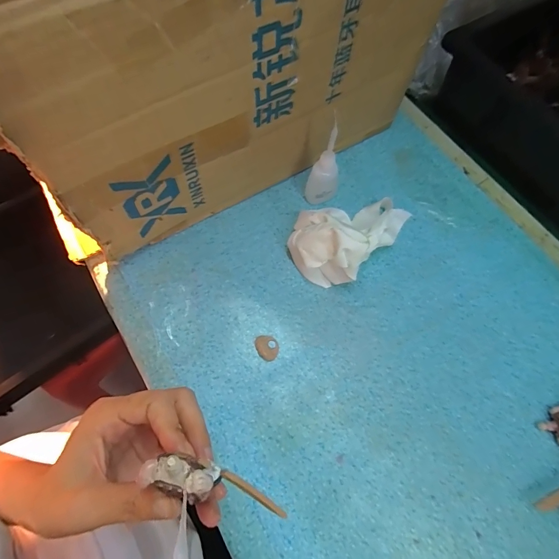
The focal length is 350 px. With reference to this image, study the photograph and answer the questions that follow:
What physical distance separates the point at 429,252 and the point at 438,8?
0.719 feet

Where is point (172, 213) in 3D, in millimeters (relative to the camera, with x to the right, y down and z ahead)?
(-103, -64, 338)

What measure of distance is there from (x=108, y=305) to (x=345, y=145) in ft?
1.035

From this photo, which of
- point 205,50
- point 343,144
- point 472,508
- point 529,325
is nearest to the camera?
point 205,50

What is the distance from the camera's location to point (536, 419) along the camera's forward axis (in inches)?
12.20

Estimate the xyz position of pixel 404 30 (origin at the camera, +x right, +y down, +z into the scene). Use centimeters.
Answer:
(10.9, -21.6, 30.5)

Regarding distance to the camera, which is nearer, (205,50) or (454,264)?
(205,50)

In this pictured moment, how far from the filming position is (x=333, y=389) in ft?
1.039

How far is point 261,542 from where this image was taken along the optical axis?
10.73 inches

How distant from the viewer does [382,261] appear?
37.0 cm

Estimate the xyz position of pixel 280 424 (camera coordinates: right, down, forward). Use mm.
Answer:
(1, 125, 301)

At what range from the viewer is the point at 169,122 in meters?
0.244

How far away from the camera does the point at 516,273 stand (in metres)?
0.363

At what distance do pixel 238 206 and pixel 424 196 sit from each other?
211 mm

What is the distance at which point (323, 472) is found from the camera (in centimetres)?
29.0

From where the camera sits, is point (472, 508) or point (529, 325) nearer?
point (472, 508)

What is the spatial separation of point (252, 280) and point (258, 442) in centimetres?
14.8

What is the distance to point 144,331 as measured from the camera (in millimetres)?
330

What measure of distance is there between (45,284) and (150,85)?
58.8cm

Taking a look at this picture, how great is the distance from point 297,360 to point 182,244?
168 millimetres

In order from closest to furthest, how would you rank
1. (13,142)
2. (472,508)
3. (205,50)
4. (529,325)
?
(13,142)
(205,50)
(472,508)
(529,325)

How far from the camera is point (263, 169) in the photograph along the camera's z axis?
1.194ft
